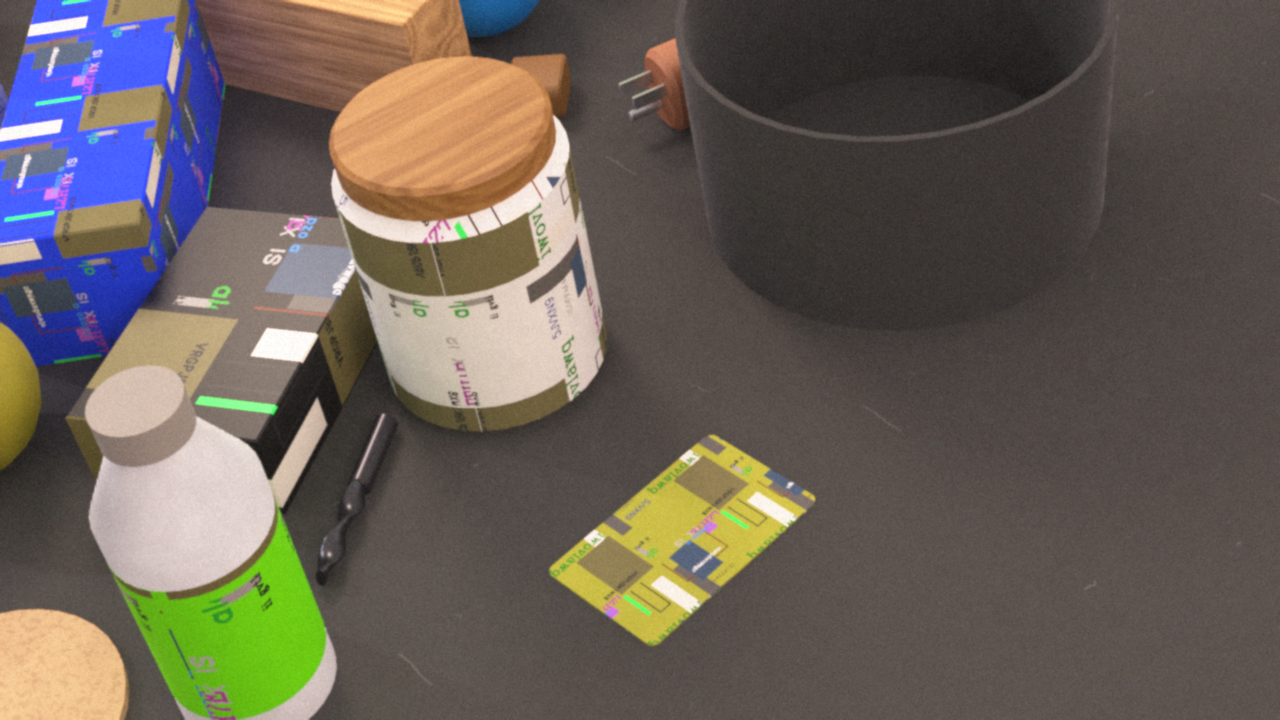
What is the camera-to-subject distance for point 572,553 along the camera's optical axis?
69.6cm

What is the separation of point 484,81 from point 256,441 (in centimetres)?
15.4

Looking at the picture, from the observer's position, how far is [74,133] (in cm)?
81.2

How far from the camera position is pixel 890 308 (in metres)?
0.750

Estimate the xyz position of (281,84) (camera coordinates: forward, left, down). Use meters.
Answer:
(0.921, 0.170, -0.131)

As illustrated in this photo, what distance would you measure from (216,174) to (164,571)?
0.338m

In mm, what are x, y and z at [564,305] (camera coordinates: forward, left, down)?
(718, 28, -20)

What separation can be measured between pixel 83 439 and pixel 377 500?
0.372ft

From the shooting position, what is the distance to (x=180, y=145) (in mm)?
842

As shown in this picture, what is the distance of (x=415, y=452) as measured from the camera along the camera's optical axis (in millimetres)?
744

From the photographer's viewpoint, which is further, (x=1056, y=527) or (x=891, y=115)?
(x=891, y=115)

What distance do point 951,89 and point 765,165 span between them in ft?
0.553

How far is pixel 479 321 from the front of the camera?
27.58 inches

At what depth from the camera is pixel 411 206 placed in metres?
0.669

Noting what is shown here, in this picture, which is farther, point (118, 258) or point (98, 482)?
point (118, 258)

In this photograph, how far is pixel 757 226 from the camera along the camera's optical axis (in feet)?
2.467

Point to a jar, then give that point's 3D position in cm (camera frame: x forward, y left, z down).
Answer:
(469, 242), at (67.5, 5.9, -4.1)
